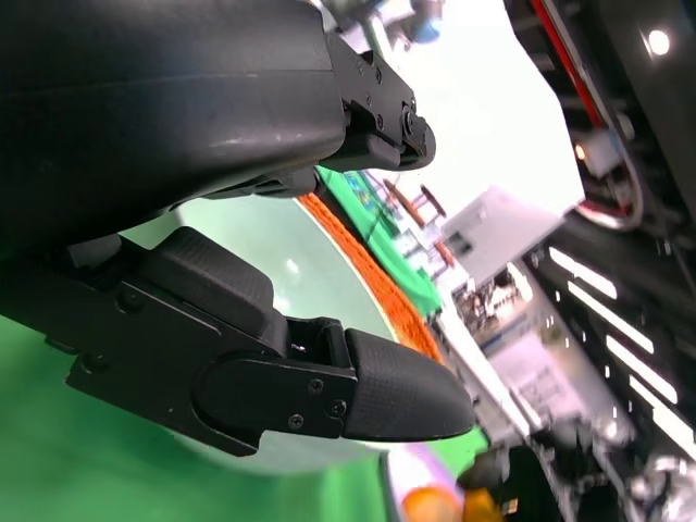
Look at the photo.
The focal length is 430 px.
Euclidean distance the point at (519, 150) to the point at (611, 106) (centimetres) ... 308
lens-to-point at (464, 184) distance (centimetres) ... 205
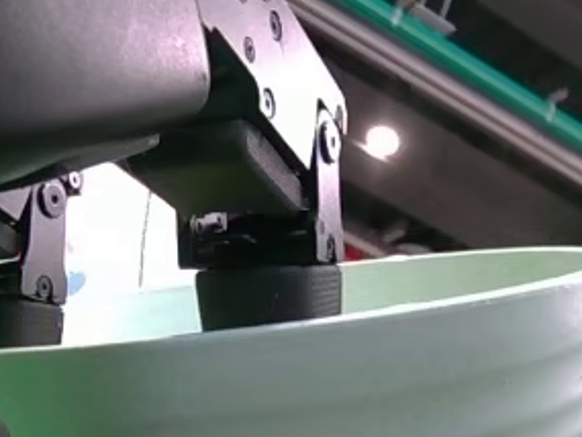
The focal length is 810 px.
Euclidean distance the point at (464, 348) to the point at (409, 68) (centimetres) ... 338
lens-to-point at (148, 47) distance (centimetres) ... 10
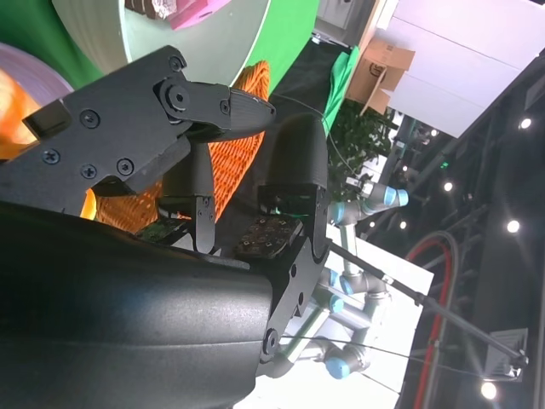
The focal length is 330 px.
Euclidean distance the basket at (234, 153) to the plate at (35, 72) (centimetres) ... 32
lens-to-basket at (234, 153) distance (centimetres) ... 51
